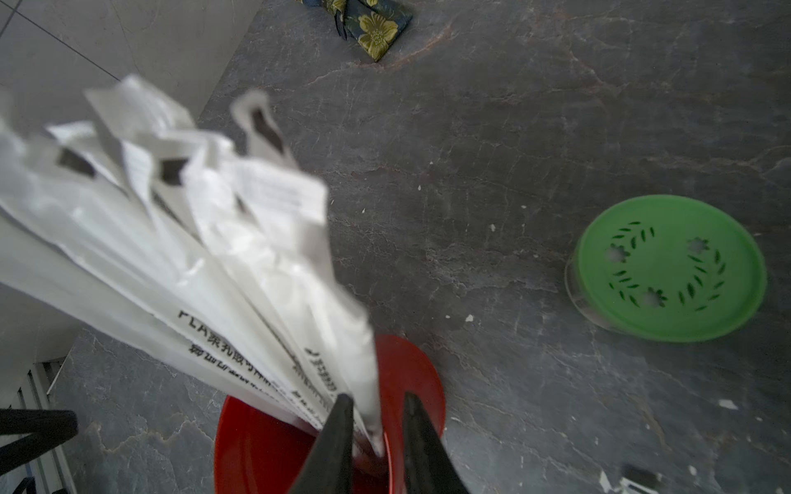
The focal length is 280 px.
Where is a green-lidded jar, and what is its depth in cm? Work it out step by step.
Position in the image: (667, 268)
Opposite edges: (650, 340), (685, 197)
Size in pixels = sqrt((685 - 650)**2 + (340 - 197)**2) = 147 px
Physical size ~ 6.8 cm
Distance = focal length * physical size / size in pixels = 280 * 6.8 / 147 = 13.0 cm
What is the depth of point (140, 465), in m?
0.309
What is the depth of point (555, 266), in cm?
19.5
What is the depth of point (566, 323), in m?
0.185
